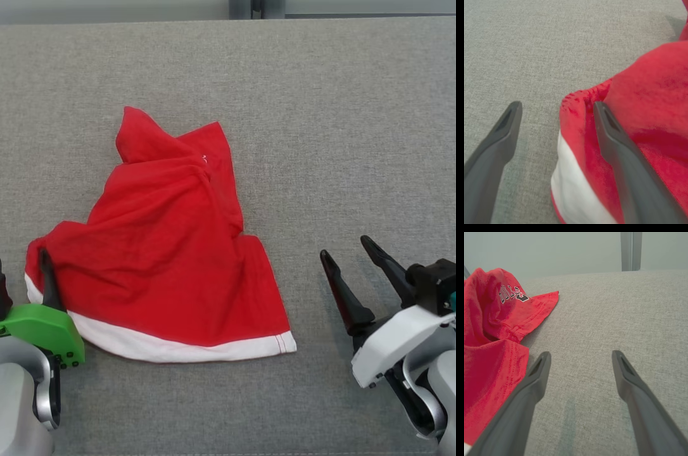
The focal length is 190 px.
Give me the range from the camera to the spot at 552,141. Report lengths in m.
0.12

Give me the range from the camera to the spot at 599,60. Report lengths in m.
0.17

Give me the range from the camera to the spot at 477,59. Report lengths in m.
0.17

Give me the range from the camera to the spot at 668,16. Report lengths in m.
0.21

